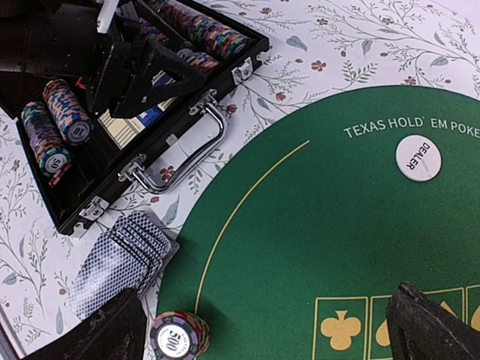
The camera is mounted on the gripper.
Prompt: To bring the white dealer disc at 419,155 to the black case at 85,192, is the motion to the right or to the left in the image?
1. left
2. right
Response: 1

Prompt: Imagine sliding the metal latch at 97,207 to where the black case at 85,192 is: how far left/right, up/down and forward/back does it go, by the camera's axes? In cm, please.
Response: Left by 0.7 centimetres, then up by 1.5 centimetres, then back by 1.0 centimetres

